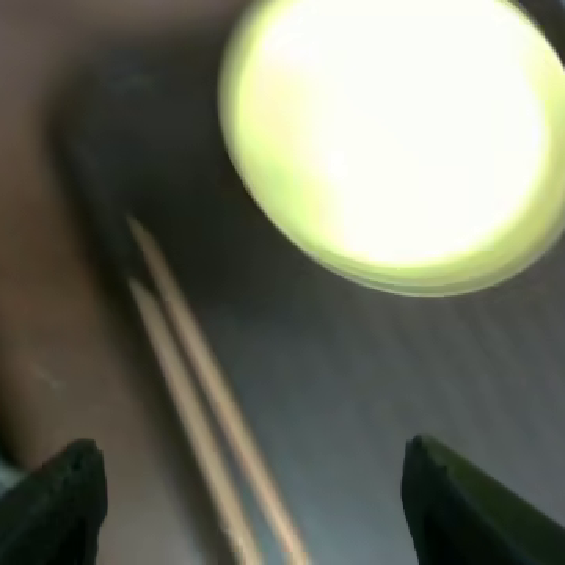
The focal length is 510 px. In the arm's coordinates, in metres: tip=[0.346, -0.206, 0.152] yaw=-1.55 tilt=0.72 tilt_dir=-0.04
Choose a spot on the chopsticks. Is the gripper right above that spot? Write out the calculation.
Chopsticks: pixel (185, 391)
Going straight down, the gripper lands at: (228, 436)
Offset right in the picture ≈ -0.021 m
Offset up in the picture ≈ 0.020 m
Picture right, in the arm's axes = (cos(yaw), sin(yaw)) = (cos(-1.55), sin(-1.55)) = (0.021, -1.000)
Picture up, in the arm's axes = (-sin(yaw), cos(yaw)) = (1.000, 0.021)
Move = offset right × picture right + offset up × picture up = -0.021 × (0.021, -1.000) + 0.020 × (1.000, 0.021) = (0.020, 0.021) m
Goal = tip + move = (0.346, -0.206) + (0.020, 0.021) = (0.366, -0.185) m
Distance to move = √(0.020² + 0.021²) = 0.029 m
Lined up (within 0.02 m)? 0.029 ≥ 0.02, so no
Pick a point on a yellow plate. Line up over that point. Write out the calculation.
Yellow plate: pixel (400, 142)
Going straight down, the gripper lands at: (228, 436)
Offset right in the picture ≈ 0.093 m
Offset up in the picture ≈ 0.156 m
Picture right, in the arm's axes = (cos(yaw), sin(yaw)) = (cos(-1.55), sin(-1.55)) = (0.021, -1.000)
Picture up, in the arm's axes = (-sin(yaw), cos(yaw)) = (1.000, 0.021)
Move = offset right × picture right + offset up × picture up = 0.093 × (0.021, -1.000) + 0.156 × (1.000, 0.021) = (0.158, -0.090) m
Goal = tip + move = (0.346, -0.206) + (0.158, -0.090) = (0.504, -0.296) m
Distance to move = √(0.158² + (-0.090)²) = 0.182 m
Lined up before the move (within 0.02 m)? 0.182 ≥ 0.02, so no
